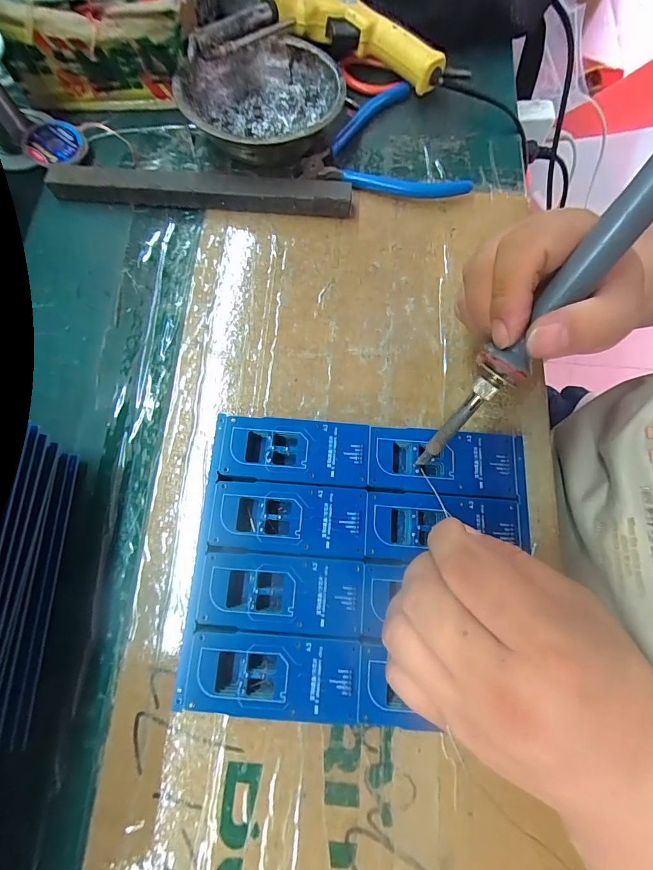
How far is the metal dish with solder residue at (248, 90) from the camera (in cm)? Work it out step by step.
Edge pixels: (182, 114), (341, 71)
Real size: about 13.1 cm
Size in the image = sqrt((341 - 182)^2 + (114 - 71)^2) = 165 px
Focal length: about 380 px
Depth = focal length * real size / size in the image = 380 * 13.1 / 165 = 30.2 cm
